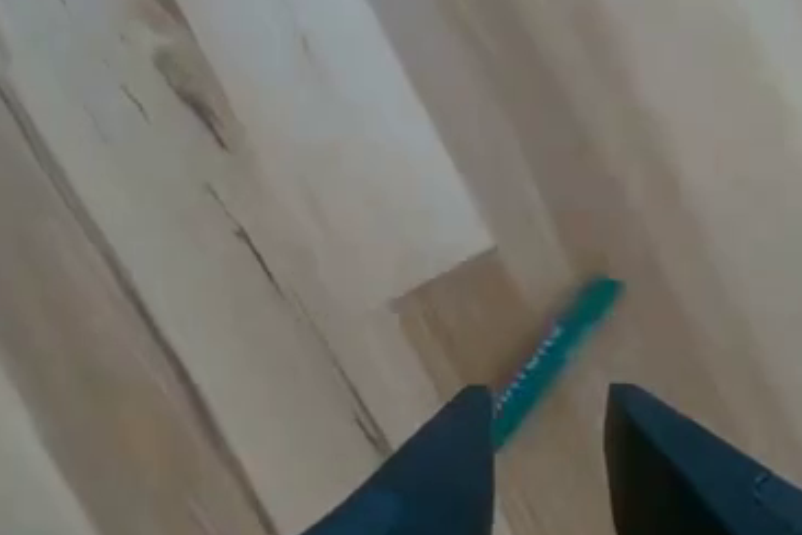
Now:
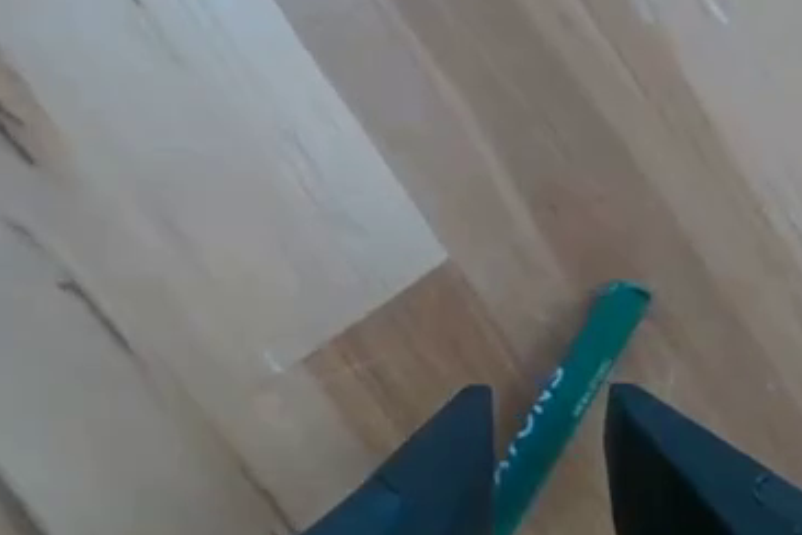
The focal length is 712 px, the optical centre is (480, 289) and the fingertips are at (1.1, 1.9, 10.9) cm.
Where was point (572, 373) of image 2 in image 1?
[566, 331]
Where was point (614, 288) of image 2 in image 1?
[599, 278]
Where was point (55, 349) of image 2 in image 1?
[227, 279]
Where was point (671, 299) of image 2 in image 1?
[634, 284]
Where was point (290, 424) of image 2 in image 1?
[381, 351]
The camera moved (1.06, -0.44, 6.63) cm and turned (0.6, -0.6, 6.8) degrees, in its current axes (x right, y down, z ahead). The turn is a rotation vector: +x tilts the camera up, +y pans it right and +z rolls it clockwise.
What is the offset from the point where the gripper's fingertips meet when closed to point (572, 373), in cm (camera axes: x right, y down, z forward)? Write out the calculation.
In image 1: (566, 331)
Lens distortion: small
Corrected for the turn = (566, 331) rotated by (-0.6, 0.6, -6.8) degrees = (578, 328)
Shift in y = 328 - 373 = -45 px
Pixels from centre = 328 - 289 = 39 px
Depth = (focal length · move down - pixels from centre · move ahead) / shift = (712 · (-0.44) - 39 · 6.63) / (-45) = (-313.28 - 258.57) / (-45) = -571.85 / (-45) = 12.7 cm
Right of the camera = (x - centre x) · depth / focal length = (572 - 480) · 12.7 / 712 = 1.6 cm
Down from the camera = (y - centre y) · depth / focal length = (373 - 289) · 12.7 / 712 = 1.5 cm
Offset = (right, down, depth) - fingertips = (1.6, 1.5, 12.7) - (1.1, 1.9, 10.9) = (0.5, -0.4, 1.8) cm
Between the fingers? no
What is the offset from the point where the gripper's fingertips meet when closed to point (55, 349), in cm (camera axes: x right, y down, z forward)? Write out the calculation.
In image 1: (227, 279)
Lens distortion: small
Corrected for the turn = (227, 279) rotated by (-0.6, 0.6, -6.8) degrees = (236, 316)
Shift in x = 236 - 55 = 181 px
Pixels from centre = 236 - 480 = -244 px
Depth = (focal length · move right - pixels from centre · move ahead) / shift = (712 · 1.06 - (-244) · 6.63) / 181 = (754.72 - (-1617.72)) / 181 = 2372.44 / 181 = 13.1 cm
Right of the camera = (x - centre x) · depth / focal length = (55 - 480) · 13.1 / 712 = -7.8 cm
Down from the camera = (y - centre y) · depth / focal length = (349 - 289) · 13.1 / 712 = 1.1 cm
Offset = (right, down, depth) - fingertips = (-7.8, 1.1, 13.1) - (1.1, 1.9, 10.9) = (-8.9, -0.8, 2.2) cm
Between the fingers? no
